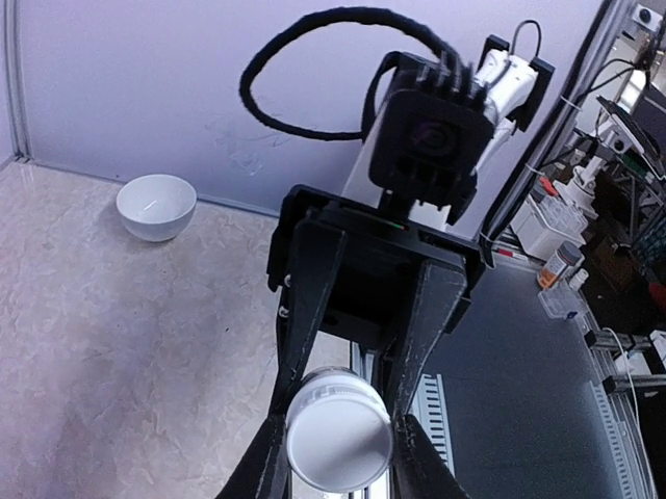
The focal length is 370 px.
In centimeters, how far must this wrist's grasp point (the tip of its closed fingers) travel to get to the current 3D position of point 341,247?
7.2

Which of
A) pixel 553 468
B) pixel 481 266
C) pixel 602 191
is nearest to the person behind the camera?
pixel 481 266

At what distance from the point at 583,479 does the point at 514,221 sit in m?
0.605

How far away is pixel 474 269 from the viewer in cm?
16.6

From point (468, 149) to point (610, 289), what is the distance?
3233 millimetres

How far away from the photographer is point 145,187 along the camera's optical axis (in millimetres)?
504

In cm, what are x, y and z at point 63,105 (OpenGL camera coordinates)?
(-52.6, 28.2, -54.2)

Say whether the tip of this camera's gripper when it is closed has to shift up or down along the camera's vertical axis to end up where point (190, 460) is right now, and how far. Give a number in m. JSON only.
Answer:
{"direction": "down", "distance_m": 0.162}

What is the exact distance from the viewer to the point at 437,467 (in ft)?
0.215

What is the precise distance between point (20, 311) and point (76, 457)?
0.692ft

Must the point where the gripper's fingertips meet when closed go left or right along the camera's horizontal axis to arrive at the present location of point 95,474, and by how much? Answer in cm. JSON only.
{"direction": "left", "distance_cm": 23.8}

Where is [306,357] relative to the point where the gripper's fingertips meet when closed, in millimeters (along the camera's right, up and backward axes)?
(-11, 15, -26)

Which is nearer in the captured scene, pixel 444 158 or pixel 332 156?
pixel 444 158

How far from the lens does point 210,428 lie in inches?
13.52

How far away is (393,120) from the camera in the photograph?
0.358 feet

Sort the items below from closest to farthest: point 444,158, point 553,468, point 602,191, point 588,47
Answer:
point 444,158 < point 553,468 < point 588,47 < point 602,191

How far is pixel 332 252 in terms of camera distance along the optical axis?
0.468 feet

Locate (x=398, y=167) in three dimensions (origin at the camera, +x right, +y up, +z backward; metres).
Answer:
(0.022, 0.029, -0.126)

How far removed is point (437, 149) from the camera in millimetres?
113

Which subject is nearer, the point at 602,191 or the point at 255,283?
the point at 255,283

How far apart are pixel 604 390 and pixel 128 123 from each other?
1019 millimetres

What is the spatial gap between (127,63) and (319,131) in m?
0.363

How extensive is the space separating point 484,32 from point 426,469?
1.968ft

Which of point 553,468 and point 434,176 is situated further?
point 553,468

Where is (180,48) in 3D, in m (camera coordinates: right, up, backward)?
(-0.247, 0.325, -0.496)

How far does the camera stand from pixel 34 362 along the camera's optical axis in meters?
0.315

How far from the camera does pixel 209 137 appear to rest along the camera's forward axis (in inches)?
23.87
